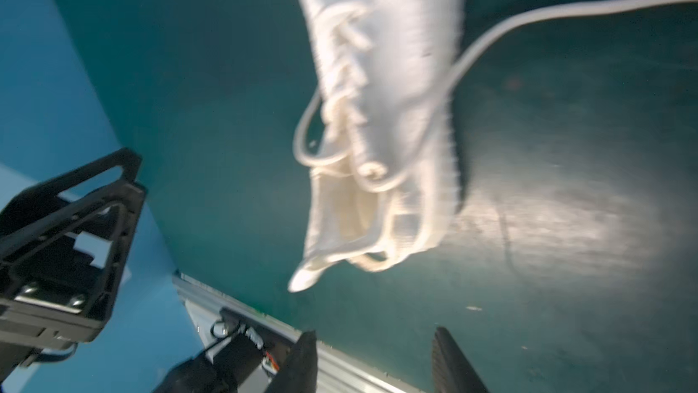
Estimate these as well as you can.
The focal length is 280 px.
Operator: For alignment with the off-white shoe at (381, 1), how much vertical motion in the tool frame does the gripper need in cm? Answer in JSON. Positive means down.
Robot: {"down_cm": -10.0}
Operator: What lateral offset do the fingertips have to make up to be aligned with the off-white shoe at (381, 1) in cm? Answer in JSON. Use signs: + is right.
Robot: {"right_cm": 0.8}
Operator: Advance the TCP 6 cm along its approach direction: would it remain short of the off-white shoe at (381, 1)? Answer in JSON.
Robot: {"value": true}
